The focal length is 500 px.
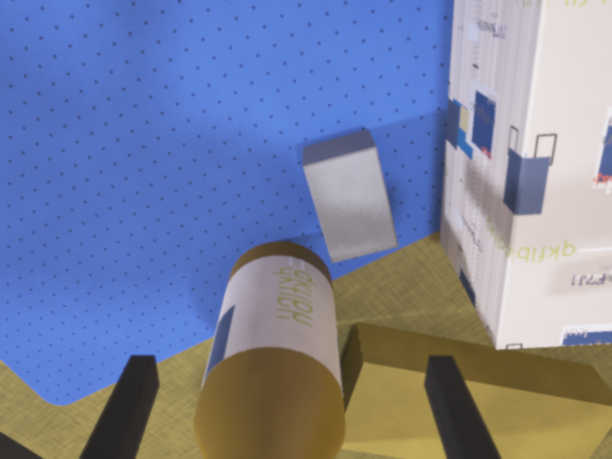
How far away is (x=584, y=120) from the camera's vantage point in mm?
140

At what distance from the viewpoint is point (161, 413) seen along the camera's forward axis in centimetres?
30.7

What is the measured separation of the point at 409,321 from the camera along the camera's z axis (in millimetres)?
276

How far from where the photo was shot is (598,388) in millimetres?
271

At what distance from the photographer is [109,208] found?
0.801ft

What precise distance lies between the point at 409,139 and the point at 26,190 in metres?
0.185

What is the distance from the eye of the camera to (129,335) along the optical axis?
279mm

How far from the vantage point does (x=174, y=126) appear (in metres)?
0.226

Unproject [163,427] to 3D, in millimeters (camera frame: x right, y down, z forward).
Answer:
(-90, 125, 312)

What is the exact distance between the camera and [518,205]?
0.497 ft

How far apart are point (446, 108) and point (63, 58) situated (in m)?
0.168

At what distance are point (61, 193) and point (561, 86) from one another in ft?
0.712

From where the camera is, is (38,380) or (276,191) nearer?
(276,191)

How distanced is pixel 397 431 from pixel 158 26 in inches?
9.14

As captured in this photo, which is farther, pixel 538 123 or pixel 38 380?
pixel 38 380

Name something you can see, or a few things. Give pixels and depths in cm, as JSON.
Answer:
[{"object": "bottle", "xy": [273, 361], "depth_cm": 17.2}, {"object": "block", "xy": [350, 196], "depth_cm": 21.2}]

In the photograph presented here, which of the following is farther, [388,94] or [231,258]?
[231,258]

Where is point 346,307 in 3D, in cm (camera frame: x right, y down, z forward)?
(2.2, 4.3, 27.1)
